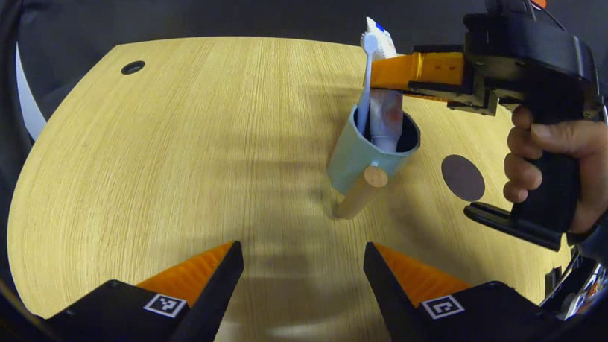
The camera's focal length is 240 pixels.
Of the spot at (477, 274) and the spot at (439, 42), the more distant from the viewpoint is the spot at (439, 42).
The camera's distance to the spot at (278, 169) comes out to 0.30m.
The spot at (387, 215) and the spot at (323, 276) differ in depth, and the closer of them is the spot at (323, 276).
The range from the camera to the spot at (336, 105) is 0.39m.
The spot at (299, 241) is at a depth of 0.26m.
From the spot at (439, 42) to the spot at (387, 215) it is 0.56m.
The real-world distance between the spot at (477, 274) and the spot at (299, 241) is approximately 0.28m.
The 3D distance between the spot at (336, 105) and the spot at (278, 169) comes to 0.17m.
